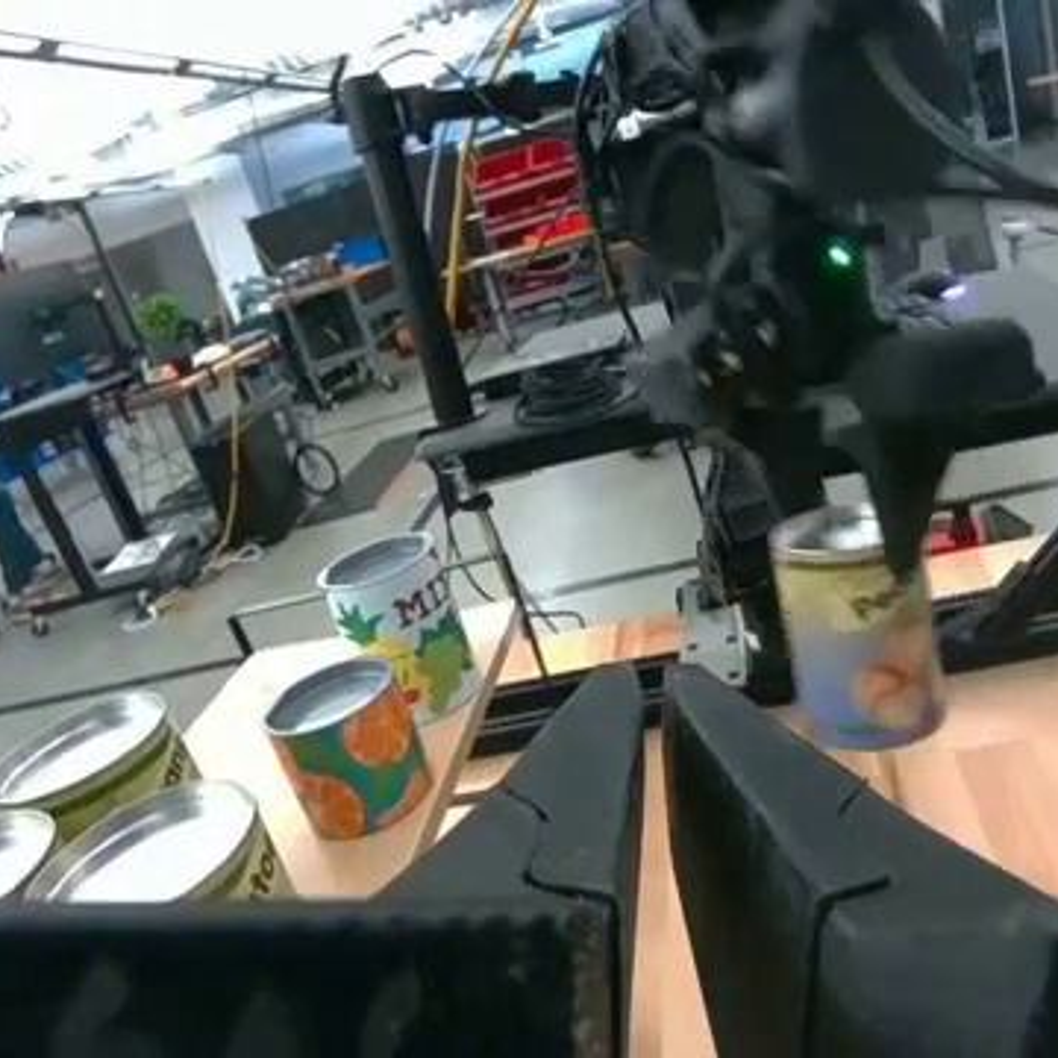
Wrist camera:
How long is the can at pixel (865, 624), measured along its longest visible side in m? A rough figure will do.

about 0.11 m

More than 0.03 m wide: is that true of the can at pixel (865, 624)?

yes

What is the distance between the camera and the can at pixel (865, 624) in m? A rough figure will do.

about 0.42 m

